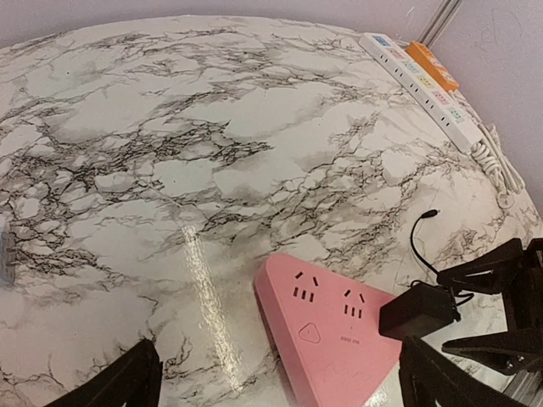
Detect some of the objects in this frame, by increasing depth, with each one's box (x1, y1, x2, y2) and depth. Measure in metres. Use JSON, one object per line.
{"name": "pink power socket block", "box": [255, 254, 401, 407], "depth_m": 0.190}
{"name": "white power strip", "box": [359, 33, 483, 153], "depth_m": 0.414}
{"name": "orange box", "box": [406, 42, 459, 92], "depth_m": 0.543}

